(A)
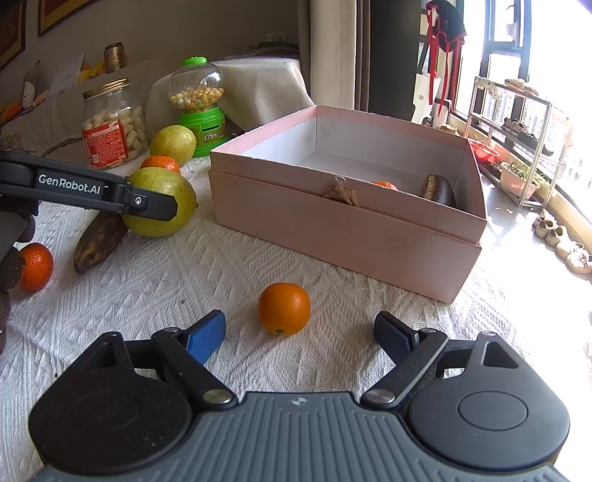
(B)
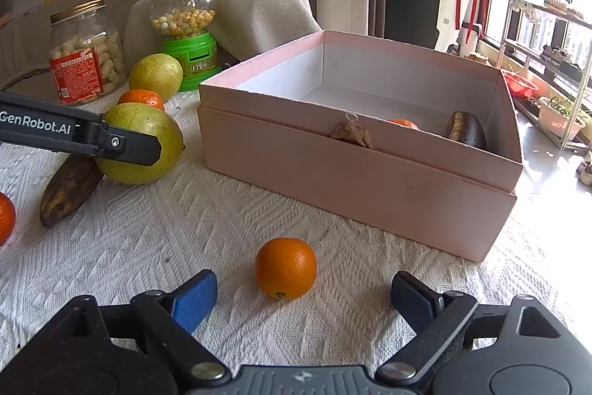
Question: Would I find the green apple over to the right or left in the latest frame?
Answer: left

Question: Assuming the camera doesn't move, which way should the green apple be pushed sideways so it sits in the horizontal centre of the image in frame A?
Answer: right

